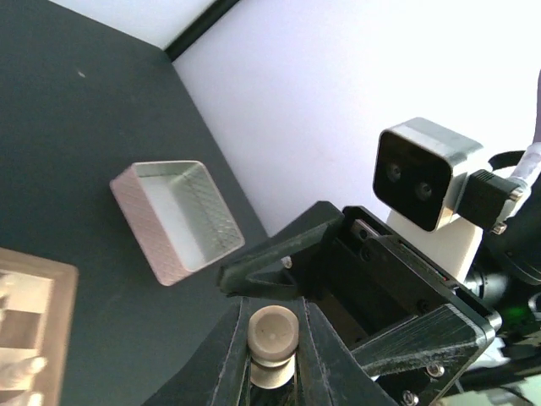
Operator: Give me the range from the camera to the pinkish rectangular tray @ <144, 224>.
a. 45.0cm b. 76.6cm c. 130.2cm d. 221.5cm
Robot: a
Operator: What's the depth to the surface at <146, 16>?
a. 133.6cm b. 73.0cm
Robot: b
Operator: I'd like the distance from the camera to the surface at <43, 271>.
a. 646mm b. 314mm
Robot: b
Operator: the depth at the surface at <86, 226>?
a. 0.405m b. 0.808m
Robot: a
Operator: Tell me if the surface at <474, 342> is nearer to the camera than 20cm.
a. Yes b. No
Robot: a
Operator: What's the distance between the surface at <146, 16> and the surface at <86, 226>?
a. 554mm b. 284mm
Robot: a
